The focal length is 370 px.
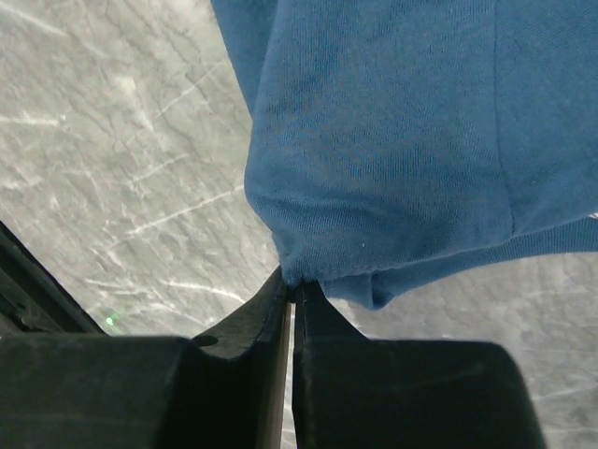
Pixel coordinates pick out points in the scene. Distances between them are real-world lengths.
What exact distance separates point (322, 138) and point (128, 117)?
0.276ft

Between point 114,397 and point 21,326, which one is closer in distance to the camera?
point 114,397

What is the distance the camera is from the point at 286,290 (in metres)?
0.107

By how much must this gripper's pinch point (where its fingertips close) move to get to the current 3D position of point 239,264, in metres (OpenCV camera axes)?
(-0.028, 0.002, 0.034)

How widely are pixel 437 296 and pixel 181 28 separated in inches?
5.86

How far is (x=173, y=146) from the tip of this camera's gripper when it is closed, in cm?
7.1

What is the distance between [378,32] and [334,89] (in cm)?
2.1

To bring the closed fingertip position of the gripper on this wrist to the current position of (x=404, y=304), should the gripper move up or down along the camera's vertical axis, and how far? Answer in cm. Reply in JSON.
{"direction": "down", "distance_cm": 2.0}

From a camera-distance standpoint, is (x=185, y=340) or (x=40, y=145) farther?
(x=40, y=145)

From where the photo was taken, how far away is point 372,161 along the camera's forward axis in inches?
4.96

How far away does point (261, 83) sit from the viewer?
0.391ft

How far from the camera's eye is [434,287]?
164mm

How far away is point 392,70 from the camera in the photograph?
11.4cm

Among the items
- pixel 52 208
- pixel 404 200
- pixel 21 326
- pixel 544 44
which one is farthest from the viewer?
pixel 21 326

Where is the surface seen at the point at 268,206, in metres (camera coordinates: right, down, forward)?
(-0.014, -0.006, 0.133)

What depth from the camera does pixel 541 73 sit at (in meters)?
0.109

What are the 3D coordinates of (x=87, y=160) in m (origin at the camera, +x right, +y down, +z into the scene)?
(-0.101, -0.029, 0.168)

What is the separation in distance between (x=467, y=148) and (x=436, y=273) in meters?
0.055

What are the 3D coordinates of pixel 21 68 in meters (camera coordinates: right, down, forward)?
(-0.116, -0.063, 0.148)

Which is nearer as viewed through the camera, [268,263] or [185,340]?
[185,340]

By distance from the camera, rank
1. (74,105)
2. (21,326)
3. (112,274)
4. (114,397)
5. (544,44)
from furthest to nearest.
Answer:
(21,326), (112,274), (74,105), (544,44), (114,397)

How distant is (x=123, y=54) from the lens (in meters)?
0.135

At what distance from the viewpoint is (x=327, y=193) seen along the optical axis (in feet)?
0.426

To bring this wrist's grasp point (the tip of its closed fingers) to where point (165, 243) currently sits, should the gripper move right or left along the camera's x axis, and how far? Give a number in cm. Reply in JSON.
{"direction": "left", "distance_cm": 6.6}

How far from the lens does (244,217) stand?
0.165 meters

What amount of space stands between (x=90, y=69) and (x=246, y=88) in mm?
66

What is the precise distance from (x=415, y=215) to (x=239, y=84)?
7.8cm
